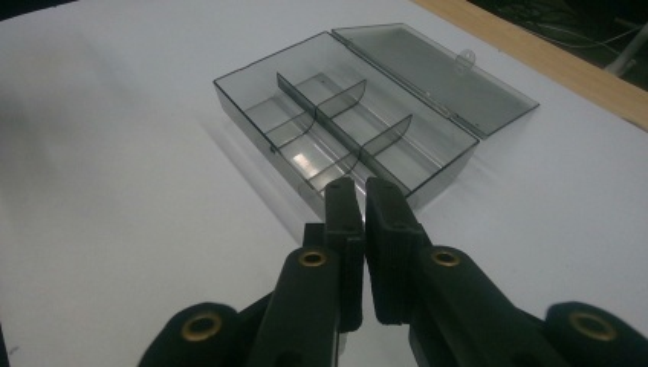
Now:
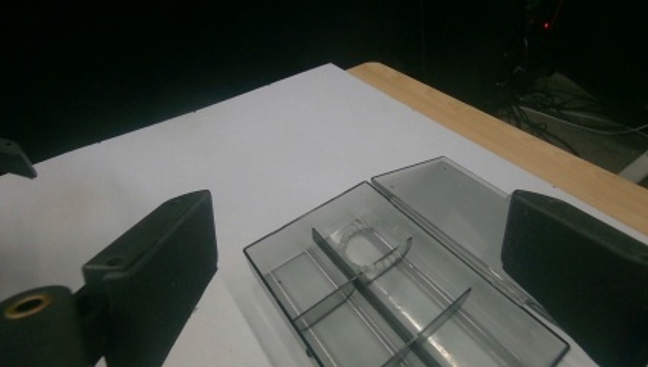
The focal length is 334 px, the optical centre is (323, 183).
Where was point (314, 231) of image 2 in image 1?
[278, 76]
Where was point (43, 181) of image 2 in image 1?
[6, 40]
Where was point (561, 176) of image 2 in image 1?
[509, 46]
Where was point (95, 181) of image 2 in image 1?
[61, 41]
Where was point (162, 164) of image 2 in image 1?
[130, 28]
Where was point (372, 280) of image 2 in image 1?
[330, 118]
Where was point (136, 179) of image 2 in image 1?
[105, 41]
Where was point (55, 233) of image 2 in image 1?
[30, 84]
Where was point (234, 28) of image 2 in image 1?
out of view
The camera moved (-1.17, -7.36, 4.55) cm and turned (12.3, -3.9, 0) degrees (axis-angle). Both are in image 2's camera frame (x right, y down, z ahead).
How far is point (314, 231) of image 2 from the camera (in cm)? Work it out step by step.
In image 1: (278, 76)
Lens distortion: small
With the camera's turn undone = (278, 76) rotated by (-12.3, 3.9, 0) degrees = (302, 152)
Disparity in y = 152 - 231 = -79 px
Pixels from centre = 152 - 183 = -31 px
Depth = (focal length · move down - pixels from centre · move ahead) / disparity = (334 · (-7.36) - (-31) · 4.55) / (-79) = (-2458.24 - (-141.05)) / (-79) = -2317.19 / (-79) = 29.3 cm
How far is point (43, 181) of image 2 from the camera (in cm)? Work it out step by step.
In image 1: (6, 40)
Lens distortion: small
With the camera's turn undone = (6, 40) rotated by (-12.3, 3.9, 0) degrees = (64, 124)
Disparity in y = 124 - 181 = -57 px
Pixels from centre = 124 - 183 = -59 px
Depth = (focal length · move down - pixels from centre · move ahead) / disparity = (334 · (-7.36) - (-59) · 4.55) / (-57) = (-2458.24 - (-268.45)) / (-57) = -2189.79 / (-57) = 38.4 cm
